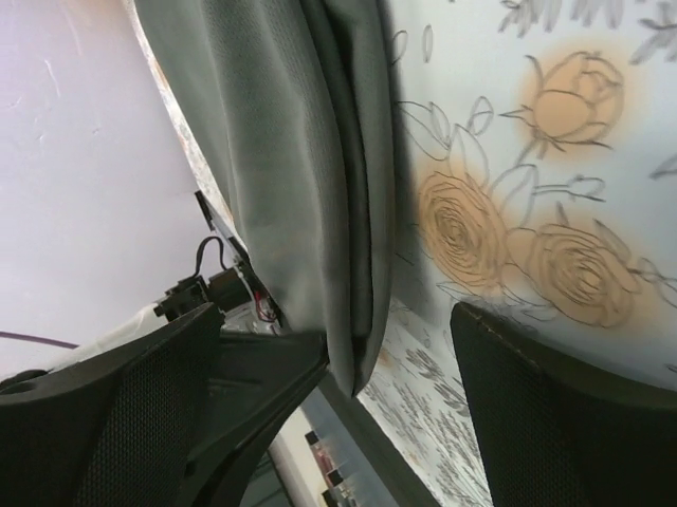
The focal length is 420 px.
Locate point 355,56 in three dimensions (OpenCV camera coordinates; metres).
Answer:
(0.005, -0.059, 0.121)

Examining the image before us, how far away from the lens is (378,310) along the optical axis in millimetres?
163

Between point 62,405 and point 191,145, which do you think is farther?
point 191,145

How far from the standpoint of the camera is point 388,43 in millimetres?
119

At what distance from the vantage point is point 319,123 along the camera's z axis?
12.6 centimetres

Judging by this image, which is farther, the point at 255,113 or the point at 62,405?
the point at 255,113

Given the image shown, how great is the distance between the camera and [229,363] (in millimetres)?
201

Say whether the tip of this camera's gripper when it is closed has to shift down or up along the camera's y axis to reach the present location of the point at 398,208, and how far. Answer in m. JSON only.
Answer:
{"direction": "up", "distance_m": 0.038}

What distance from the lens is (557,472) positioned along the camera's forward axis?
0.076 m

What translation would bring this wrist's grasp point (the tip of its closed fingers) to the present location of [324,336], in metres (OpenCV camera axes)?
(-0.005, 0.015, 0.034)

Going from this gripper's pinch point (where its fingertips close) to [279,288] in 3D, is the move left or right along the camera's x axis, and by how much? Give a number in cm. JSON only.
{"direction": "left", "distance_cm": 2.7}

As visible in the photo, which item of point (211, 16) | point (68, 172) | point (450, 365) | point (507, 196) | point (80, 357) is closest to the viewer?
point (507, 196)

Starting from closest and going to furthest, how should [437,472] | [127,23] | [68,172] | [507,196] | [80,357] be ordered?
[507,196], [437,472], [80,357], [127,23], [68,172]

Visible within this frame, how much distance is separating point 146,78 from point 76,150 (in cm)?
17.6

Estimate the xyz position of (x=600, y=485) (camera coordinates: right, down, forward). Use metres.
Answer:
(0.042, 0.036, 0.066)

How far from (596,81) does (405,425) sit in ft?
0.804

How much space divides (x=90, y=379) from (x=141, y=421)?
0.016 metres

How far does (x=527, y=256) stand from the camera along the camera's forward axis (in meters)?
0.108

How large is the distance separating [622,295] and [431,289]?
0.256ft

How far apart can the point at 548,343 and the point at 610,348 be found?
0.064 feet

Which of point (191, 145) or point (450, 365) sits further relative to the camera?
point (191, 145)

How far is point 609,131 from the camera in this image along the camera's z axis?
75mm

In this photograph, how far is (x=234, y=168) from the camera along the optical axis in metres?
0.168

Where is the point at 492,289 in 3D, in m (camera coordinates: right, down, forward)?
(0.047, 0.010, 0.128)

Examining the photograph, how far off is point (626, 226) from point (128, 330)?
1.898ft

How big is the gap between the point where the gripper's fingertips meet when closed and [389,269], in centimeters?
2.5

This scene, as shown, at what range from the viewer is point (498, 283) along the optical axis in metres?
0.123
